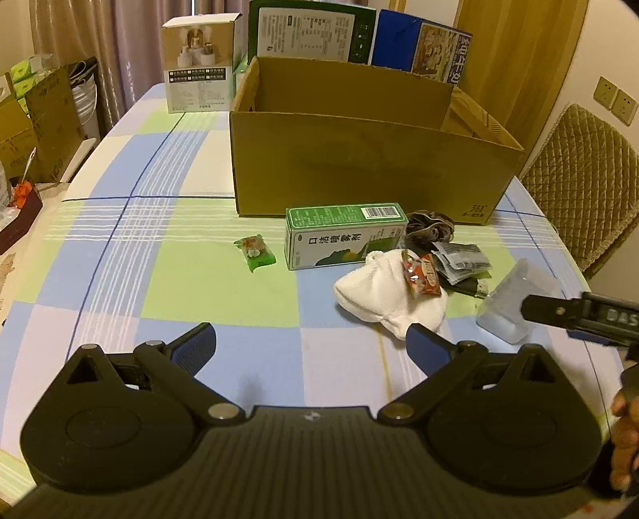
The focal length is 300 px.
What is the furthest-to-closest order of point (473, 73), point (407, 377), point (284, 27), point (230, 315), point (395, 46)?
point (473, 73)
point (395, 46)
point (284, 27)
point (230, 315)
point (407, 377)

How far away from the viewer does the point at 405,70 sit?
457mm

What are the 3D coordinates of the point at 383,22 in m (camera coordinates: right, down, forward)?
(0.133, -0.431, 0.420)

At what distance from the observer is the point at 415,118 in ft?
1.503

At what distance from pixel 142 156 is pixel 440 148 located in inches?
16.51

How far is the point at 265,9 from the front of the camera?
0.342 meters

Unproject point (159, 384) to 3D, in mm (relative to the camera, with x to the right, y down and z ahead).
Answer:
(-42, 36, 69)

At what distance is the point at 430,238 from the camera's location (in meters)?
0.298

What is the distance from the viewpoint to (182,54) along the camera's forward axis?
40.2 cm

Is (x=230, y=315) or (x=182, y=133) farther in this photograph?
(x=182, y=133)

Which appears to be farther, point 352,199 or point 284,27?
point 284,27

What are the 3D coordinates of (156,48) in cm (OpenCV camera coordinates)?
(-78.9, -104.1, 108.8)

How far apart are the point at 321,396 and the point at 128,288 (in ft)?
0.687

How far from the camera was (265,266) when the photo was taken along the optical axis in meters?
0.293

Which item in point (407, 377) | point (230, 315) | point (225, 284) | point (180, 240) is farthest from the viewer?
point (180, 240)

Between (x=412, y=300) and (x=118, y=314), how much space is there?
0.885 feet

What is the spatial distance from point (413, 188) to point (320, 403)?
9.48 inches

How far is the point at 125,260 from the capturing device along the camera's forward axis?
0.276m

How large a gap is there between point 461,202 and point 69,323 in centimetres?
46.4

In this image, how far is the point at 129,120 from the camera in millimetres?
470

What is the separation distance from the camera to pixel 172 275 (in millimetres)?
272

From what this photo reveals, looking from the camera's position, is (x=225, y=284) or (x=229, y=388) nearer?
(x=229, y=388)

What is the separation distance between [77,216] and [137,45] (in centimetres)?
135.7
